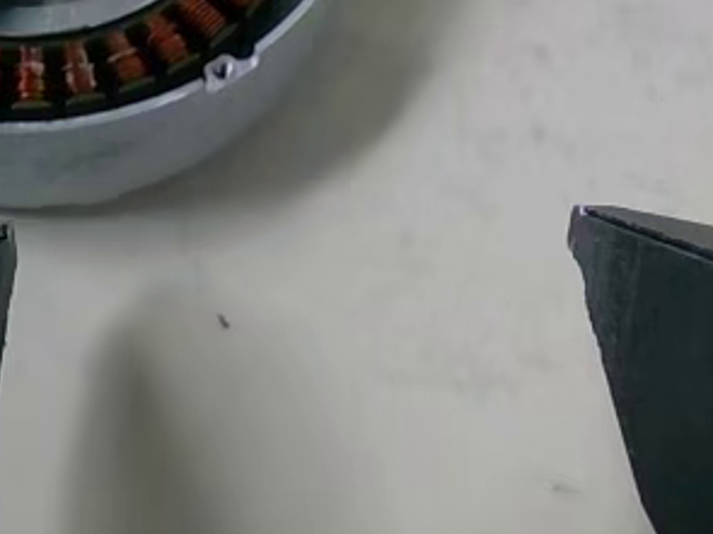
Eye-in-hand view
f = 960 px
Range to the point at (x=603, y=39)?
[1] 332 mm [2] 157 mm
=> [2] 157 mm
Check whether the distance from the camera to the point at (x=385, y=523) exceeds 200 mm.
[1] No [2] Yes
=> [1] No
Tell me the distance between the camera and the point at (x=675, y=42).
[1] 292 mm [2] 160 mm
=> [2] 160 mm
